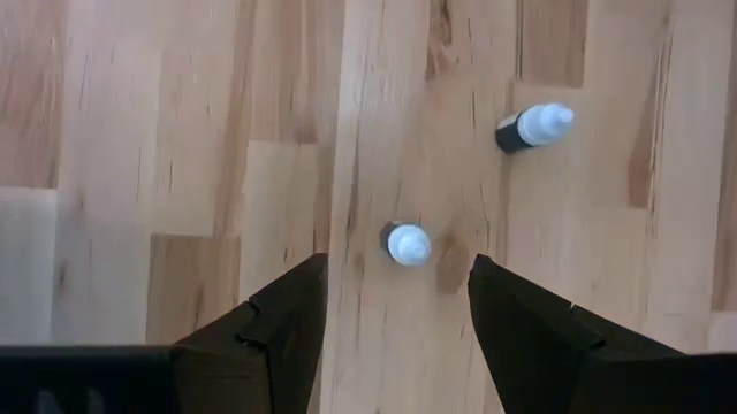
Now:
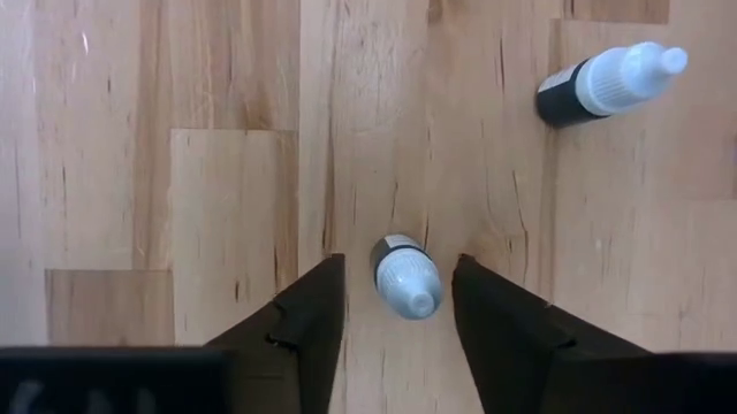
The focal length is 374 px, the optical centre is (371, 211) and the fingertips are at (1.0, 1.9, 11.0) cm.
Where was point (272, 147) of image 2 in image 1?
[316, 157]
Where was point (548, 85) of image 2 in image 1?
[503, 125]
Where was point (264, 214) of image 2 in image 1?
[308, 201]
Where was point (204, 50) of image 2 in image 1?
[274, 87]
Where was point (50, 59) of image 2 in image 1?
[170, 89]
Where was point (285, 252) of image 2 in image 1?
[321, 228]
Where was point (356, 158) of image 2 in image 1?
[373, 166]
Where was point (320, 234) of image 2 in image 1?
[347, 216]
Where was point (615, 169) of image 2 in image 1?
[548, 182]
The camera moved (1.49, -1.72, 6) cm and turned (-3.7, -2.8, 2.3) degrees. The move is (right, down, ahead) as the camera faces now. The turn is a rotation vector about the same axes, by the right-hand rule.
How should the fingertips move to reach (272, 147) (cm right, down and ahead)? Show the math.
Same point in image 1: (316, 157)
Lens distortion: small
With the camera's turn undone = (316, 157) rotated by (3.7, 2.8, -2.3) degrees = (331, 134)
Disparity in x = 331 − 272 = 59 px
Pixels from centre = 331 − 371 = -40 px
Depth = (focal length × move right − pixels from centre × move ahead) ÷ disparity = (374 × 1.49 − (-40) × 6) ÷ 59 = (557.26 − (-240)) ÷ 59 = 797.26 ÷ 59 = 13.5 cm
Right of the camera = (x − centre x) × depth ÷ focal length = (272 − 371) × 13.5 ÷ 374 = -3.6 cm
Down from the camera = (y − centre y) × depth ÷ focal length = (147 − 211) × 13.5 ÷ 374 = -2.3 cm
From the fingertips = (right, down, depth) − fingertips = (-3.6, -2.3, 13.5) − (1.0, 1.9, 11.0) = (-4.6, -4.2, 2.5) cm
Between the fingers? no
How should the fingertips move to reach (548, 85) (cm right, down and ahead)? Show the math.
Same point in image 1: (503, 125)
Lens distortion: small
With the camera's turn undone = (503, 125) rotated by (3.7, 2.8, -2.3) degrees = (522, 91)
Disparity in x = 522 − 548 = -26 px
Pixels from centre = 522 − 371 = 151 px
Depth = (focal length × move right − pixels from centre × move ahead) ÷ disparity = (374 × 1.49 − 151 × 6) ÷ (-26) = (557.26 − 906) ÷ (-26) = -348.74 ÷ (-26) = 13.4 cm
Right of the camera = (x − centre x) × depth ÷ focal length = (548 − 371) × 13.4 ÷ 374 = 6.3 cm
Down from the camera = (y − centre y) × depth ÷ focal length = (85 − 211) × 13.4 ÷ 374 = -4.5 cm
From the fingertips = (right, down, depth) − fingertips = (6.3, -4.5, 13.4) − (1.0, 1.9, 11.0) = (5.3, -6.4, 2.4) cm
Between the fingers? no
